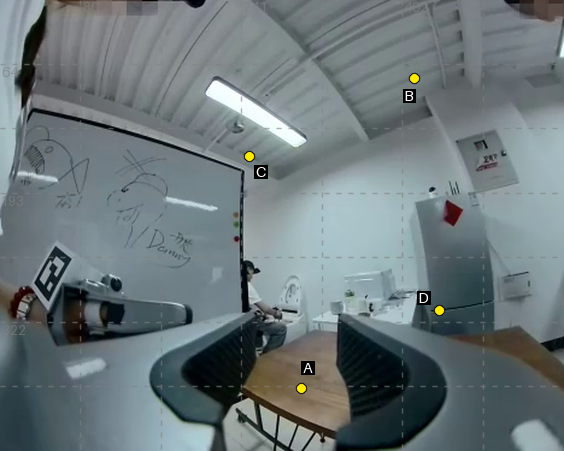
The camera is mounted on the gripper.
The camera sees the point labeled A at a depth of 1.3 feet.
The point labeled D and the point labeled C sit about 10.4 feet from each other.
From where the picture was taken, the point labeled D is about 3.2 feet away.
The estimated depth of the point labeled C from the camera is 9.7 feet.
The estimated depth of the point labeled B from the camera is 4.5 feet.
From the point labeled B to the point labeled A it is 9.0 feet.
